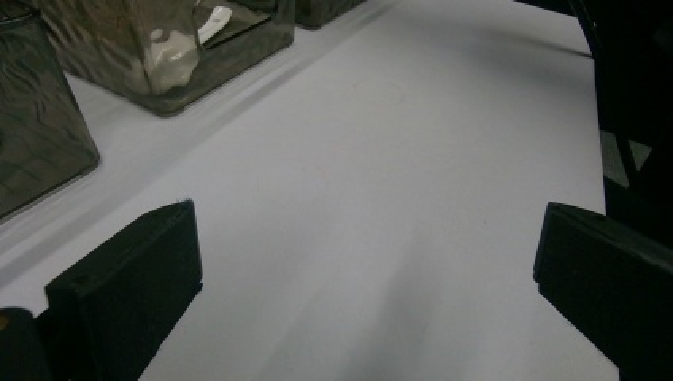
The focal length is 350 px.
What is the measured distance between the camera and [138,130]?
0.680ft

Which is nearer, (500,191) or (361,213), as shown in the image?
(361,213)

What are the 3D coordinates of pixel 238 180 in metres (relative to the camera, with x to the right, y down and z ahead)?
(-0.054, -0.006, 0.192)

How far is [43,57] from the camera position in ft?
0.459

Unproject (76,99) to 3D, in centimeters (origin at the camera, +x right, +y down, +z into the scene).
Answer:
(-16.7, -5.9, 22.0)

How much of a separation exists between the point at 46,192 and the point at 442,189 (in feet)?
0.685

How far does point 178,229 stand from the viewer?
0.256ft

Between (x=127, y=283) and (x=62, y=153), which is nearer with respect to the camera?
(x=127, y=283)

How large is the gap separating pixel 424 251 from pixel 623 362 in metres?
0.113

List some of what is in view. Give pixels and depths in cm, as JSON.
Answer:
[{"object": "white spoon", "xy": [216, 19], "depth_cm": 30.3}]

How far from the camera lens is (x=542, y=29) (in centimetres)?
42.0

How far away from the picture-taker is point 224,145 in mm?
209

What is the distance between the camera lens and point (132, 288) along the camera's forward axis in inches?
2.54

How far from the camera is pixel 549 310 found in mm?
163

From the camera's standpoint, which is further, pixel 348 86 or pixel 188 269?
pixel 348 86

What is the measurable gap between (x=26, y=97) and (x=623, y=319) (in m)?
0.206

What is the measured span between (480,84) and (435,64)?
4.5 centimetres

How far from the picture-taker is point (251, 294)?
148mm
